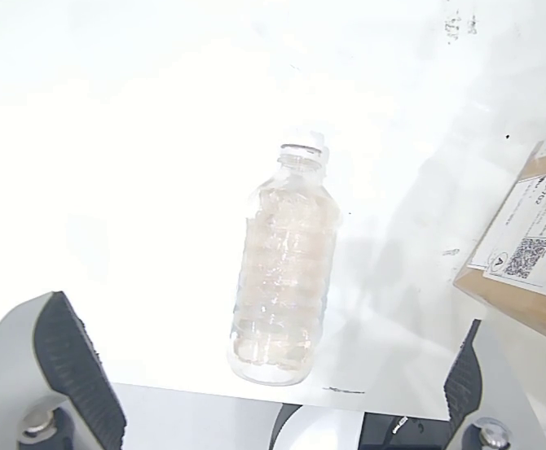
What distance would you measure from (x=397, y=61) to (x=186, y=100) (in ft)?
0.535

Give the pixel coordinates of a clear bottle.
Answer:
(287, 264)

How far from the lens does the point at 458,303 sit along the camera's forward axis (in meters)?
0.315

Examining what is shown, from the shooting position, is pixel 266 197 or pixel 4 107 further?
pixel 4 107

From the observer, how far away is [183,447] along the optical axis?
3.146 feet

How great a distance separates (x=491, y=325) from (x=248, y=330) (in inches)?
8.05

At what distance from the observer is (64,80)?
331mm

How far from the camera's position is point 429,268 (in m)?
0.316

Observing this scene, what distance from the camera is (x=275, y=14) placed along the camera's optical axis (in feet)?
1.052

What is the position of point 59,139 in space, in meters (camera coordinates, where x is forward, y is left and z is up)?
(0.332, 0.174, 0.069)

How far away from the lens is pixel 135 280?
329 millimetres

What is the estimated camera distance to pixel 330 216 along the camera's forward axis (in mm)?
291

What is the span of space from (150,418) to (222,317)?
82.8 centimetres

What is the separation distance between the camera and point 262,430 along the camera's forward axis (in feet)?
3.120

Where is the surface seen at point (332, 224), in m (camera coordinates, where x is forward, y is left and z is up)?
(0.293, -0.044, 0.000)

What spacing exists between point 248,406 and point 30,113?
2.787ft
